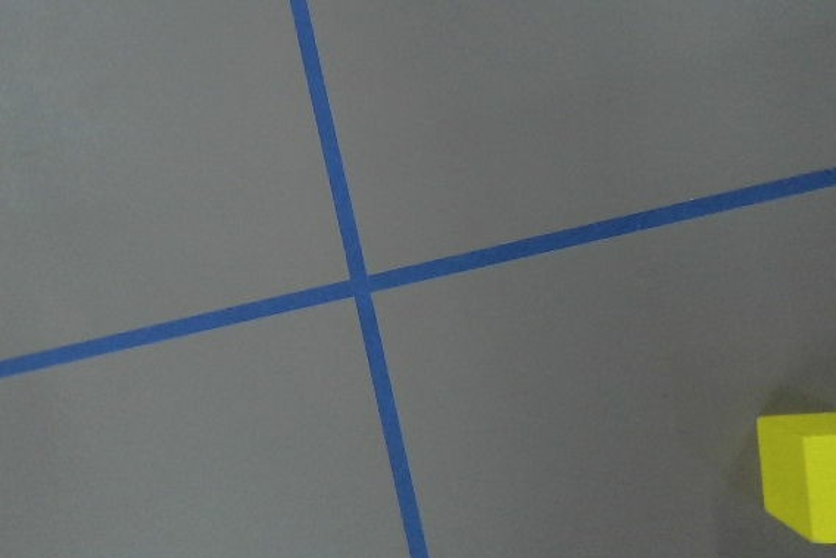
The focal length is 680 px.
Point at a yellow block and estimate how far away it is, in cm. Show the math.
Location: (795, 443)
Edge pixels: (796, 414), (796, 530)
Apparent size = 530 - 414 = 116 px
Real size ~ 5.7 cm
Depth = focal length * real size / apparent size = 680 * 5.7 / 116 = 33.4 cm
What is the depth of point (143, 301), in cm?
40.9
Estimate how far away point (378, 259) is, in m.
0.398
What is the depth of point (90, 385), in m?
0.408
